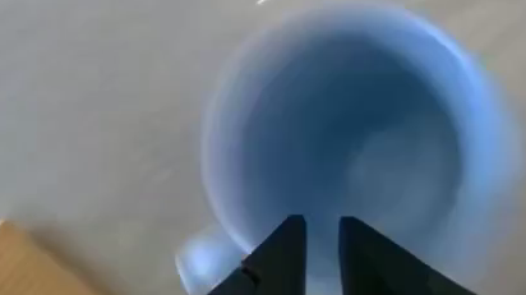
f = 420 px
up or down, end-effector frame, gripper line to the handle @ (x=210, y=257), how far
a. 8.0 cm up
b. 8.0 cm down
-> b.
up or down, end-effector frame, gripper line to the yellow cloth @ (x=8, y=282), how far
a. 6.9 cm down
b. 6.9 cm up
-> a.
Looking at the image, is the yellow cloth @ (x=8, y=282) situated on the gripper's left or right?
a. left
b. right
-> a.
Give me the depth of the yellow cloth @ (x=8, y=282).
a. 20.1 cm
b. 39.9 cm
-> a.
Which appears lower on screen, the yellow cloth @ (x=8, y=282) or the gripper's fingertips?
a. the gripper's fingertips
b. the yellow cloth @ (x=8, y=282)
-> b.
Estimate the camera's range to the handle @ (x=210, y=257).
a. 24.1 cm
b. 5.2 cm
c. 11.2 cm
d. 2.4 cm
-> a.
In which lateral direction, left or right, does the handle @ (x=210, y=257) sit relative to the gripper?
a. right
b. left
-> b.
